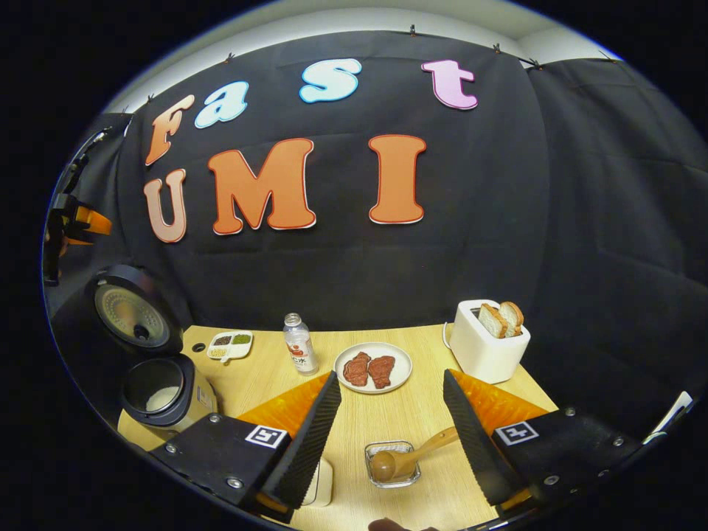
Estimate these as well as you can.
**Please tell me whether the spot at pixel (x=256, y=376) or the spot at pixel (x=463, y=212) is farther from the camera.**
The spot at pixel (x=463, y=212) is farther.

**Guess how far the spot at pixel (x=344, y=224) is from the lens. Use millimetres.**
It's roughly 698 millimetres from the lens.

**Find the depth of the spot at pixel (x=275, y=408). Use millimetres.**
Its depth is about 94 millimetres.

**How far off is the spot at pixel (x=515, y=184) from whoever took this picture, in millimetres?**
627 millimetres from the camera.

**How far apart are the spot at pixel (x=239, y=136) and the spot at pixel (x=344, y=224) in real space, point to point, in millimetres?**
Around 505 millimetres, point to point.

